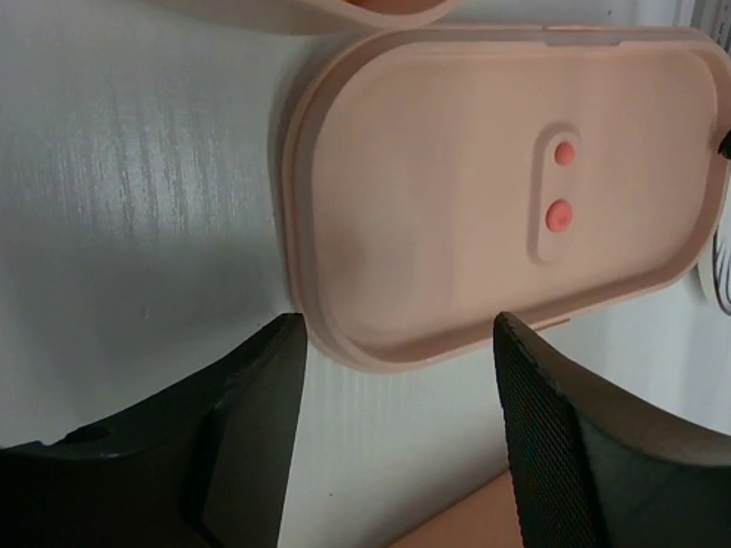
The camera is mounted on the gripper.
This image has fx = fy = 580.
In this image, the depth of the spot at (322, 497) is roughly 7 inches.
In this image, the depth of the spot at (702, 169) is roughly 9 inches.
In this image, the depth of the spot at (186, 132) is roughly 5 inches.
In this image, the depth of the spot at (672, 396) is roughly 16 inches.
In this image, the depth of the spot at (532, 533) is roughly 4 inches.
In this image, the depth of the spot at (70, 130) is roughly 4 inches.
